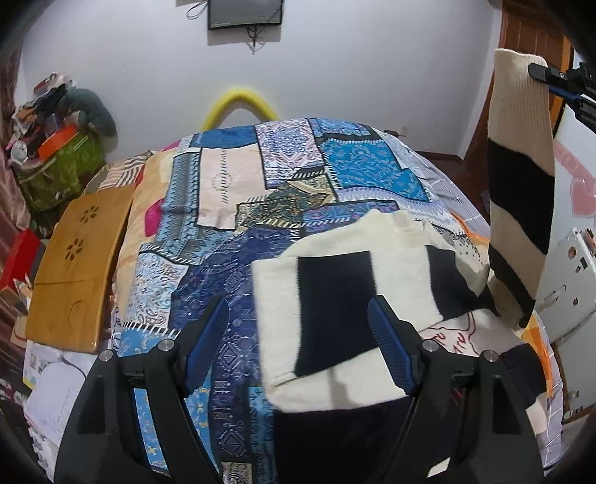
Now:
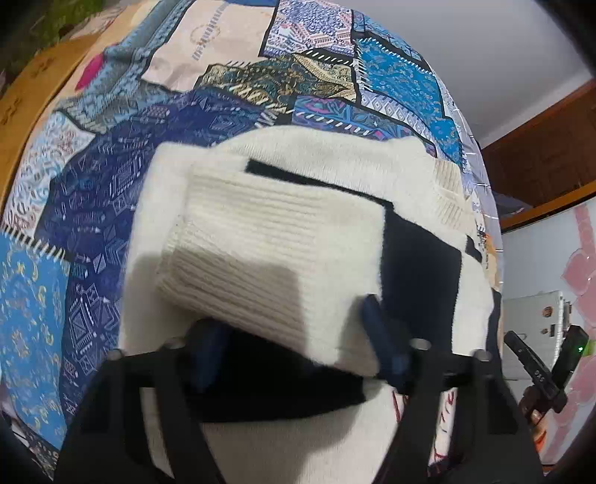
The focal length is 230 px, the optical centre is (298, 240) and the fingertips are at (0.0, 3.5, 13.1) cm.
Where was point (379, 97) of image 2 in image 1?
[348, 190]
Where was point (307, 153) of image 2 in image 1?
[320, 246]
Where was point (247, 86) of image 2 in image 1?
[274, 219]
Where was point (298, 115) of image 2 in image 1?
[308, 226]
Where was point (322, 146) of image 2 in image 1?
[325, 240]
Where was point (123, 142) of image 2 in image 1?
[217, 266]
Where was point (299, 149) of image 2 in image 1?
[316, 246]
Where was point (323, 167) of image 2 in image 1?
[330, 249]
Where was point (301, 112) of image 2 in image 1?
[309, 223]
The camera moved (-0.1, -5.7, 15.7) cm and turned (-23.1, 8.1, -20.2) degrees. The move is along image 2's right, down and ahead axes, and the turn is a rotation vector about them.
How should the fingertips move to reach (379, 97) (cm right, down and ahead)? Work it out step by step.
In image 1: (348, 190)
Lens distortion: too large to triangulate
Estimated depth ≈ 23.9 cm
Right of the camera ≈ 10.3 cm
Down from the camera ≈ -18.3 cm
Offset = (right, down, depth) - fingertips = (10.3, -18.3, 23.9) - (0.0, 3.5, 13.1) = (10.3, -21.8, 10.8) cm
Would closing now pinch that exact spot? no
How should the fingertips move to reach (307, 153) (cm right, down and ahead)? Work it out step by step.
In image 1: (320, 246)
Lens distortion: small
Without the rotation = (320, 246) rotated by (23.1, -8.1, 20.2) degrees = (302, 153)
Disparity in x = 302 - 307 = -5 px, too small to triangulate
Estimated depth ≈ 14.1 cm
Right of the camera ≈ 0.6 cm
Down from the camera ≈ -5.6 cm
Offset = (right, down, depth) - fingertips = (0.6, -5.6, 14.1) - (0.0, 3.5, 13.1) = (0.6, -9.1, 1.0) cm
Would closing now pinch that exact spot? no
